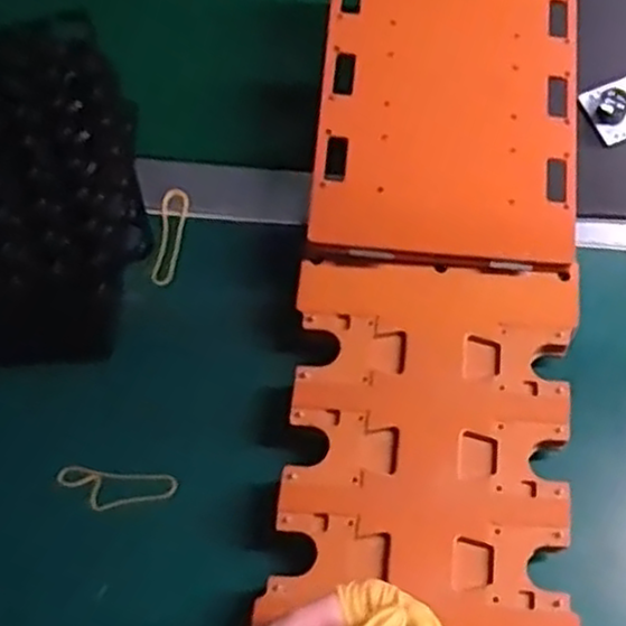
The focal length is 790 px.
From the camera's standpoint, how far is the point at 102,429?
0.509 metres

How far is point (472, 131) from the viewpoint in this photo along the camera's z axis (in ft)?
1.619

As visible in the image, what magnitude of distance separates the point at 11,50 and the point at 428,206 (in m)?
0.272

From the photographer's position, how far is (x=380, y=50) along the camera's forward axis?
0.514 metres

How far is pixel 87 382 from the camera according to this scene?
515mm

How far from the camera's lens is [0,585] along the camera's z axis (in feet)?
1.666

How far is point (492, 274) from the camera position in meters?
0.472

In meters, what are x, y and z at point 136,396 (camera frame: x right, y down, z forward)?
(-0.104, 0.053, 0.510)

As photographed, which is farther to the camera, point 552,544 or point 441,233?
point 441,233

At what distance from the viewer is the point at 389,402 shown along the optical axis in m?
0.452

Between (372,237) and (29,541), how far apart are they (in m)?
0.278

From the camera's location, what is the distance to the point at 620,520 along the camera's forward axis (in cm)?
42.5

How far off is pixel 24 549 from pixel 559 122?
16.63 inches

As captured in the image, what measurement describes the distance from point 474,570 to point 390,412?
101 mm

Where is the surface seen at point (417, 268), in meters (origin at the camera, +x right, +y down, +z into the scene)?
(0.066, -0.027, 0.486)

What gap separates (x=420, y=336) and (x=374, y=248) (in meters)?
0.059

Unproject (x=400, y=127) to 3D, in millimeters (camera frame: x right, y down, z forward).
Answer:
(57, -112, 495)

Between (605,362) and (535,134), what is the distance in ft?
0.487

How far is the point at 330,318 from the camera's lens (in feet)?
1.572
